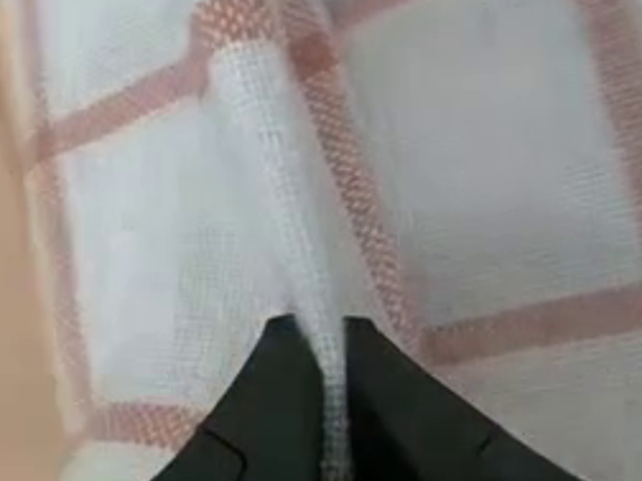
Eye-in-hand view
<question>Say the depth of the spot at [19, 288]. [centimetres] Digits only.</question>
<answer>16.3</answer>
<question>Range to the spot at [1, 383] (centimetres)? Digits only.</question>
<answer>16.5</answer>
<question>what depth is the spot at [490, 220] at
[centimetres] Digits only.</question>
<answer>12.6</answer>
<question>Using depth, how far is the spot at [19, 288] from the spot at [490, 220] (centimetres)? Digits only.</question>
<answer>9.5</answer>
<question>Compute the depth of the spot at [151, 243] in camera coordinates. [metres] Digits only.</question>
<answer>0.139</answer>
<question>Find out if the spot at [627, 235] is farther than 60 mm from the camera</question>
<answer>yep</answer>
